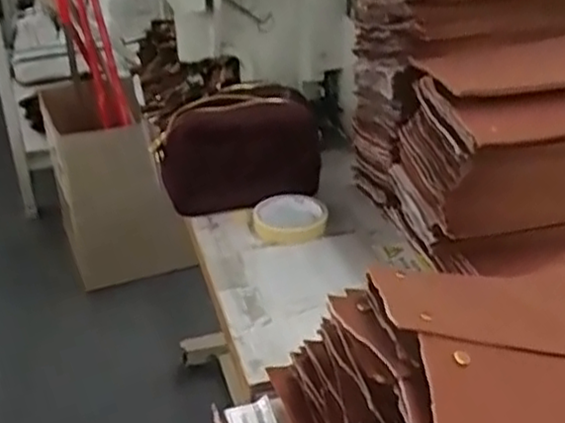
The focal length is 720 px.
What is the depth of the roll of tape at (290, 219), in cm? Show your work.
Endpoints: (252, 219), (328, 219)
Real size ≈ 9.3 cm
Size in the image = 328 - 252 = 76 px
Depth = focal length · real size / size in the image = 720 · 9.3 / 76 = 88.1 cm
